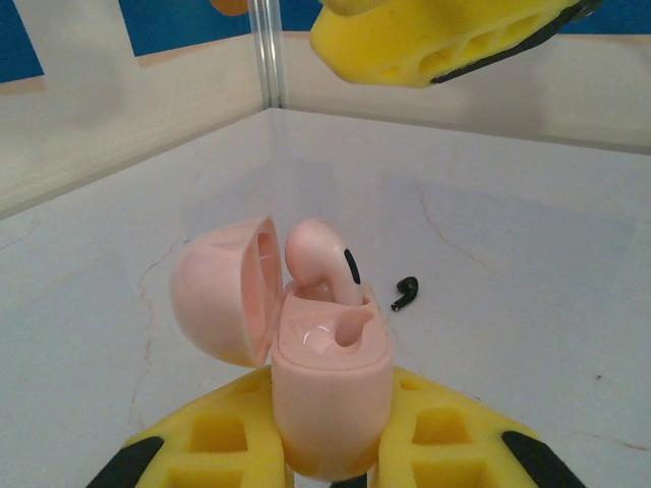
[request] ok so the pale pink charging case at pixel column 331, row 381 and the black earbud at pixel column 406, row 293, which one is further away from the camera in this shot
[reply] The black earbud sits farther back.
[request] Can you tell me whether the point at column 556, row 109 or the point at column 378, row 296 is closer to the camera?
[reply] Closer: the point at column 378, row 296
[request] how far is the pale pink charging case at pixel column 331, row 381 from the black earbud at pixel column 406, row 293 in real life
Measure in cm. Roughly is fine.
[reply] The distance is about 25 cm.
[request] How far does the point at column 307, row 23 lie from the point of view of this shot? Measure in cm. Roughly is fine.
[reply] Maybe 70 cm.
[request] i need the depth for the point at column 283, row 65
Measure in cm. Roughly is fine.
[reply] 77 cm or so.
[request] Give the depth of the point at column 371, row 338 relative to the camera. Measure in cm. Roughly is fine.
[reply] 7 cm from the camera.
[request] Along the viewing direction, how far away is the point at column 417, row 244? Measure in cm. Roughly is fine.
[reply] It's 36 cm away.
